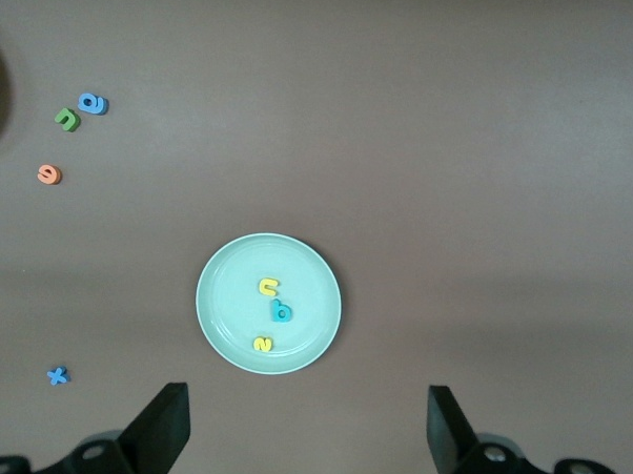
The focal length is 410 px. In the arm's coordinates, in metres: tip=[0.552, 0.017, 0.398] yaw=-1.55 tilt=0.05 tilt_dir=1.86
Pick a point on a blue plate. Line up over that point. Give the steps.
Blue plate: at (295, 312)
Going straight down, the gripper lands at: (341, 252)
Error right in the picture ≈ -0.065 m
Error up in the picture ≈ -0.085 m
Picture right, in the arm's axes = (cos(yaw), sin(yaw)) = (cos(-1.55), sin(-1.55)) = (0.021, -1.000)
Picture up, in the arm's axes = (-sin(yaw), cos(yaw)) = (1.000, 0.021)
Move = error right × picture right + error up × picture up = -0.065 × (0.021, -1.000) + (-0.085) × (1.000, 0.021) = (-0.086, 0.063) m
New position = tip + move = (0.552, 0.017) + (-0.086, 0.063) = (0.466, 0.080) m
Distance to move = √((-0.086)² + 0.063²) = 0.107 m
Lined up already (within 0.02 m)? 0.107 ≥ 0.02, so no
